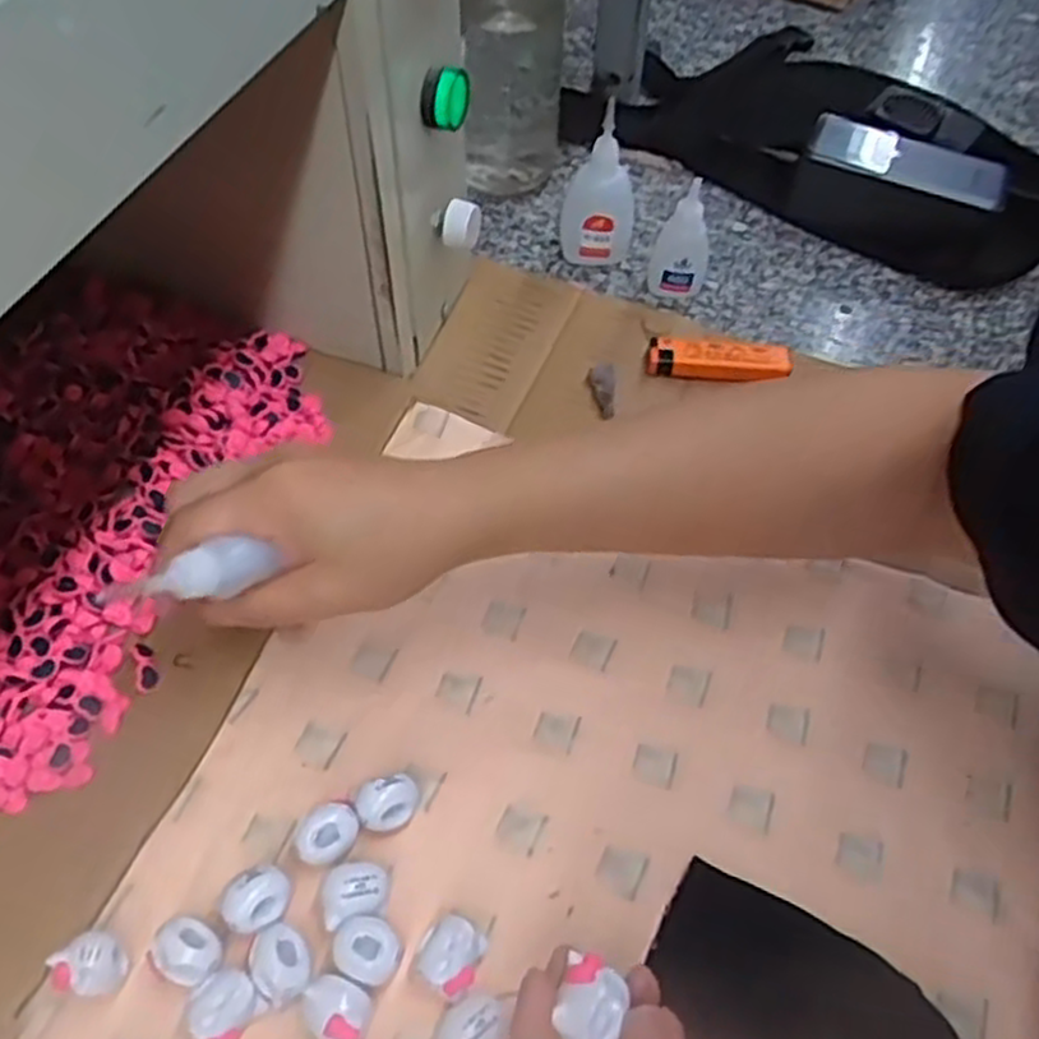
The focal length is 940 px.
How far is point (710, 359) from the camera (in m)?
0.532
